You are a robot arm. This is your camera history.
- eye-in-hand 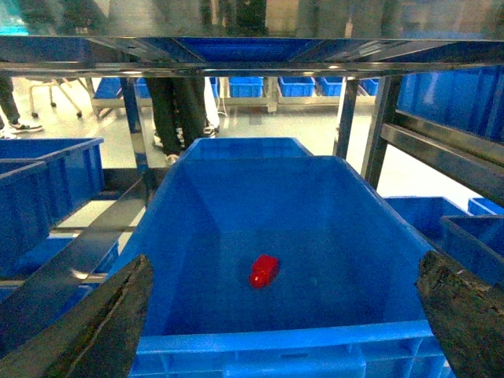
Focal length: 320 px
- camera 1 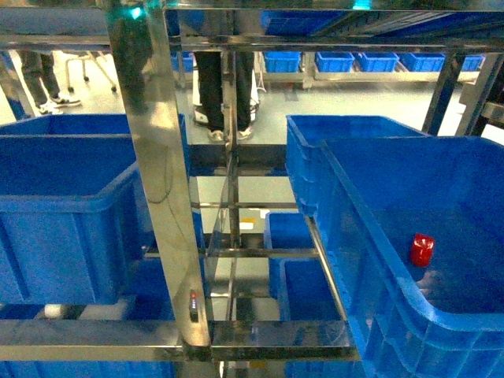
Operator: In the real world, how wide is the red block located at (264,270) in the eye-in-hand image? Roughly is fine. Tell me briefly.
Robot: I'd estimate 5 cm.
